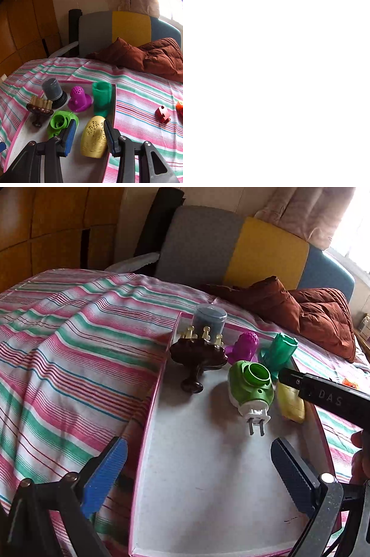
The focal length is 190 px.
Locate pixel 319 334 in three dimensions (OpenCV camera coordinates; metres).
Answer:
(0.359, -0.109, 0.390)

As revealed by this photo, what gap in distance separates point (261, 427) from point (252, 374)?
0.06m

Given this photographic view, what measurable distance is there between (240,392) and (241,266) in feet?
2.86

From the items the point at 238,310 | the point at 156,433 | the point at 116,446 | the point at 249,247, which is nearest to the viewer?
the point at 116,446

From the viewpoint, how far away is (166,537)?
0.314 feet

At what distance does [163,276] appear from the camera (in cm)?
92.6

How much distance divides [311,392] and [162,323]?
0.25 m

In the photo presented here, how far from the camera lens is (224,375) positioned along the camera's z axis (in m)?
0.23

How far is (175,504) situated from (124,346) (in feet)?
0.68

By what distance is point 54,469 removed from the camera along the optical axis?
0.368 feet

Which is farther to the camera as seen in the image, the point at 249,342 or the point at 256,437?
the point at 249,342

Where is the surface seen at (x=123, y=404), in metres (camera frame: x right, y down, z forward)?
(-0.064, 0.033, 0.182)

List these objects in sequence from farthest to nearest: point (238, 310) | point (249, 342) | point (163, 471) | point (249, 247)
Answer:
1. point (249, 247)
2. point (238, 310)
3. point (249, 342)
4. point (163, 471)

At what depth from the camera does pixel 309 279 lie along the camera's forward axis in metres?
0.73

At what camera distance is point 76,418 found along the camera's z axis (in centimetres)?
15.6

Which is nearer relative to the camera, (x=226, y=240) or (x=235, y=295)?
(x=235, y=295)

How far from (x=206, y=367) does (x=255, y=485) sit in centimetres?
13.5

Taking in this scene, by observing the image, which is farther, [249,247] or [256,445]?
[249,247]

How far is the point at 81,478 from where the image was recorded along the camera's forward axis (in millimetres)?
63

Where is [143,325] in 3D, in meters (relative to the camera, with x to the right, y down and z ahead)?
(-0.069, -0.078, 0.293)

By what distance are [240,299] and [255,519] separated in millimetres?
437

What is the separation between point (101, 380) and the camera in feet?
0.65

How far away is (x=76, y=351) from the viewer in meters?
0.23
